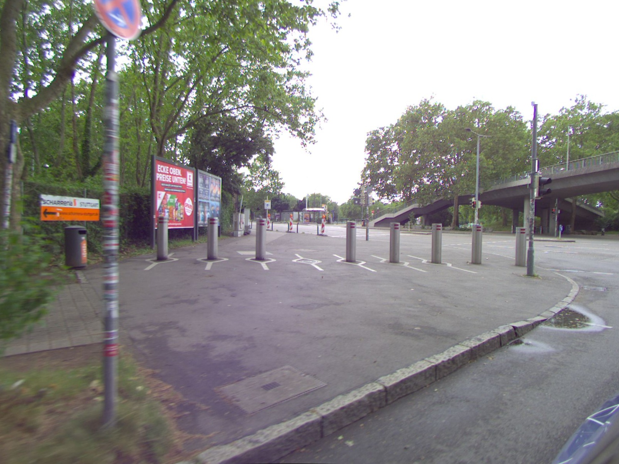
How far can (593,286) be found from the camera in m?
9.83

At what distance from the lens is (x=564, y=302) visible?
767 cm

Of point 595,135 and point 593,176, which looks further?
point 595,135

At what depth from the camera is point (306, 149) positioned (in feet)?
75.0

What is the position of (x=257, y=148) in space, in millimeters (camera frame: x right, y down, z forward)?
(-3721, -5741, 27088)

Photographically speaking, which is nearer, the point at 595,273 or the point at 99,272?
the point at 99,272

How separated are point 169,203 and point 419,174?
39043 mm

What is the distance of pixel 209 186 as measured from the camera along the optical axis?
2024 cm

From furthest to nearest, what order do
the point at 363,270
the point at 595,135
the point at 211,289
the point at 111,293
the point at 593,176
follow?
the point at 595,135 > the point at 593,176 > the point at 363,270 > the point at 211,289 > the point at 111,293

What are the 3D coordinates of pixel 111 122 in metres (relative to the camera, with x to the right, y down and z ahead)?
(-1.18, -0.63, 2.23)

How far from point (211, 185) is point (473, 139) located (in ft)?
120

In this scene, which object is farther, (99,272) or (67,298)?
(99,272)

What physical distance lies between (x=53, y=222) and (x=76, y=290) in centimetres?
538

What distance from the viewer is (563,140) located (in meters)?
46.1

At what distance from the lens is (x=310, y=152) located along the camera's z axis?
2299 cm

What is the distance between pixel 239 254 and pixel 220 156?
57.1 feet

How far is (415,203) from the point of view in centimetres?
5534

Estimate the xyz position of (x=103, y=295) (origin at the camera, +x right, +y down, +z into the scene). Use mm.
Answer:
(-3555, 1053, 6467)

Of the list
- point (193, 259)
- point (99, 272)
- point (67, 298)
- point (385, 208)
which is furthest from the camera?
point (385, 208)

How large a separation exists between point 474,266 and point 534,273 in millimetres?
1603

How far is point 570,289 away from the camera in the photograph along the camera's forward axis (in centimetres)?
904

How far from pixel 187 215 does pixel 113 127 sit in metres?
15.6

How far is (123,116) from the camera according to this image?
230cm
